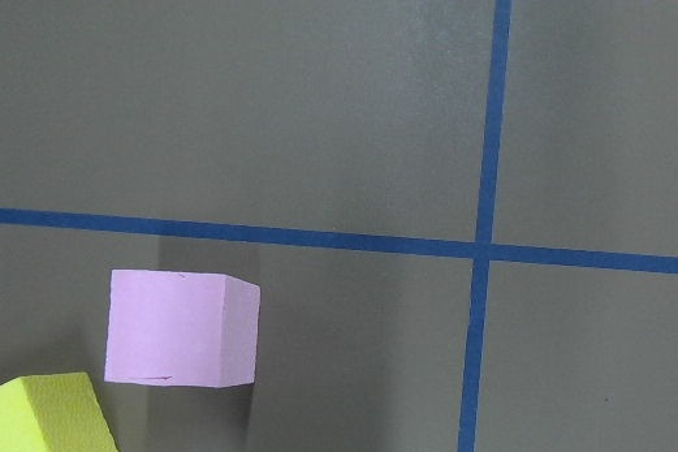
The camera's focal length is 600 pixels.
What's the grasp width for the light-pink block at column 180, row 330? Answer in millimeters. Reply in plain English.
The light-pink block at column 180, row 330 has a width of 82 mm.
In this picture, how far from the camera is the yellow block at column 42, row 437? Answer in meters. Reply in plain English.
The yellow block at column 42, row 437 lies at roughly 0.32 m from the camera.
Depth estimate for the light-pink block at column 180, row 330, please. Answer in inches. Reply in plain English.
The distance between the lens and the light-pink block at column 180, row 330 is 12 in.
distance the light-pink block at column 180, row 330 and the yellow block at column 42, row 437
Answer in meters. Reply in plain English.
The actual distance between the light-pink block at column 180, row 330 and the yellow block at column 42, row 437 is close to 0.09 m.
